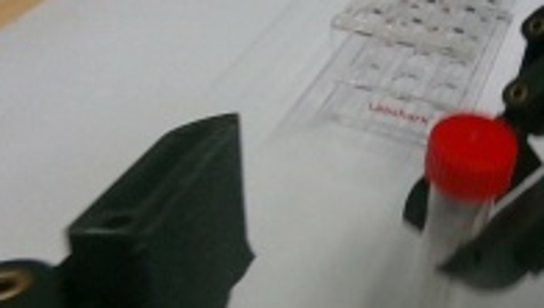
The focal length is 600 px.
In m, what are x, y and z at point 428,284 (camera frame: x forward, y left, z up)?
(0.169, -0.045, -0.038)

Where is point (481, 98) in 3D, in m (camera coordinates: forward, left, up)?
(0.376, -0.136, 0.036)

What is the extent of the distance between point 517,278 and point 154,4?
0.387 meters

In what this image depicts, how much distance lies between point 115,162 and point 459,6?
215mm

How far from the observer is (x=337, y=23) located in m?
0.322

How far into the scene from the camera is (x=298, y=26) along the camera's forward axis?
44.7 centimetres

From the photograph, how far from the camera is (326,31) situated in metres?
0.439

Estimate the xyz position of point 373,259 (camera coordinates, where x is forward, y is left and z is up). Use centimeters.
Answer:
(29.9, -5.1, -5.3)

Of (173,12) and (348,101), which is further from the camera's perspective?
(173,12)

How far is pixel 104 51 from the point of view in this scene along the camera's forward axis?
1.443 ft

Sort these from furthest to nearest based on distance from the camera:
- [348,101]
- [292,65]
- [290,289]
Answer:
[292,65] → [348,101] → [290,289]

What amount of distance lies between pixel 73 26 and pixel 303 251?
0.262m

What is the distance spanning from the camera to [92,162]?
1.194ft

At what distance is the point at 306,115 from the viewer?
0.378 m

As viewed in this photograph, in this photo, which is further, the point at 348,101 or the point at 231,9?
the point at 231,9

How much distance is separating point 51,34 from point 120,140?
0.130 meters

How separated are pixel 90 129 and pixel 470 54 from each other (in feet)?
0.743

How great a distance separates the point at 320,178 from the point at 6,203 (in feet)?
0.535

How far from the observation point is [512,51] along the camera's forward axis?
405 mm

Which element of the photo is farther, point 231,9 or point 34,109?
point 231,9

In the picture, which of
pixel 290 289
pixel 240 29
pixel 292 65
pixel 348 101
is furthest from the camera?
pixel 240 29

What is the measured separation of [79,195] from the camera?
0.348 m

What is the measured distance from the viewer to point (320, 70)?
1.340ft
